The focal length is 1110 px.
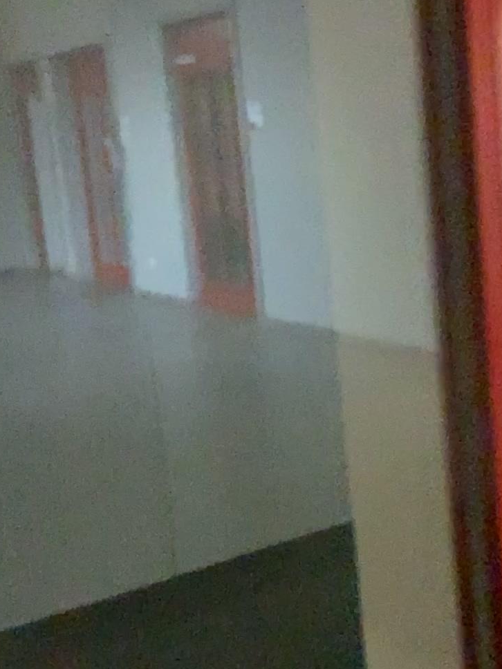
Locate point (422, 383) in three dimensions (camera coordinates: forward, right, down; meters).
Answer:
(1.30, 0.20, 0.06)

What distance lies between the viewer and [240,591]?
3674mm

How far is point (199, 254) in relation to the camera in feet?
11.8

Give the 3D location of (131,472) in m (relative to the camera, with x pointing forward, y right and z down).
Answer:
(3.59, -0.38, 0.44)

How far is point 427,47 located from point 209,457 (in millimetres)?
3034

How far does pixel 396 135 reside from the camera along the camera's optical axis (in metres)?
1.28

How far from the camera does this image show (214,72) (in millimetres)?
3542

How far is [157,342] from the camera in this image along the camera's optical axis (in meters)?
3.57

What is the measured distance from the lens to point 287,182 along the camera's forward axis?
12.2 feet

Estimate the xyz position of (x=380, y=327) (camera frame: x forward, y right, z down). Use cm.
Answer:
(135, 16, -1)

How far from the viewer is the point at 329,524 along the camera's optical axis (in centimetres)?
395

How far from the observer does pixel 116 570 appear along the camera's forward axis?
3624mm

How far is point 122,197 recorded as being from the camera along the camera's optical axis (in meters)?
3.45
